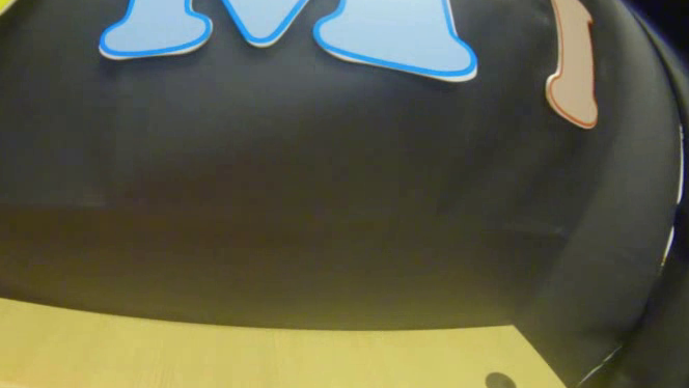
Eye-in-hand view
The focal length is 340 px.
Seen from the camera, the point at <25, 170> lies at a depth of 22.6 centimeters.
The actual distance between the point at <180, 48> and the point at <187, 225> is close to 19.7 centimeters.
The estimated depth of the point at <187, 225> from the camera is 29.5 centimeters.
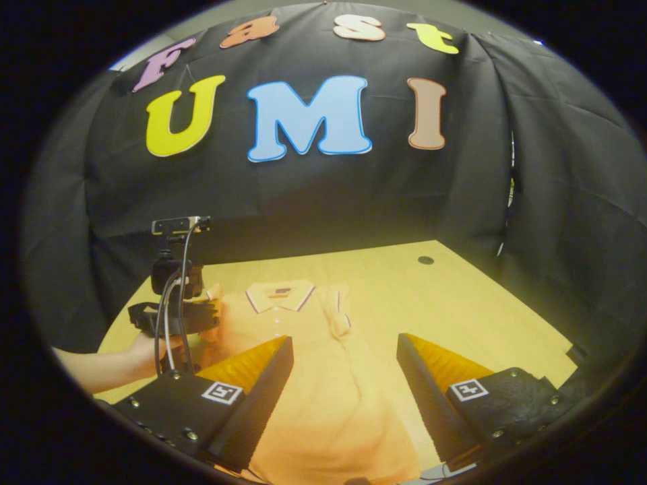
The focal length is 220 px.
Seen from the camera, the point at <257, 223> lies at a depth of 62.6 centimeters.
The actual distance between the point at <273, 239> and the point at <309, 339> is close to 38.7 centimeters.
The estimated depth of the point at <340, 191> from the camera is 61.4 centimeters.
